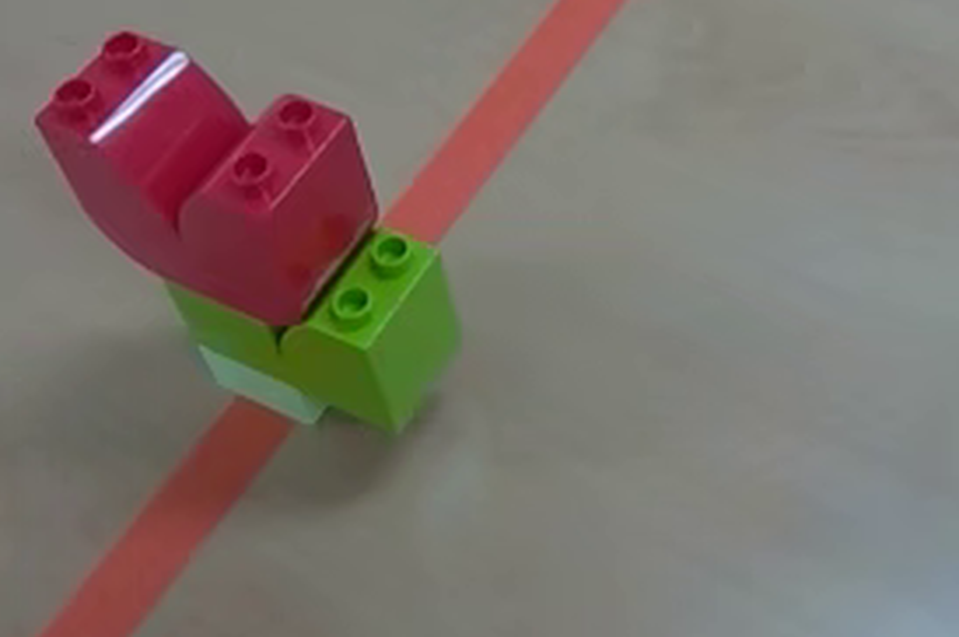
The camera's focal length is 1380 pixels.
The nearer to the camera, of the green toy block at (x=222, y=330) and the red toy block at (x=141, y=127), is the red toy block.
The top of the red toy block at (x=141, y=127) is 10.6 cm above the table.
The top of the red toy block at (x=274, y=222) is 9.7 cm above the table.
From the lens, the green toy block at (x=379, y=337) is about 31.3 cm away.
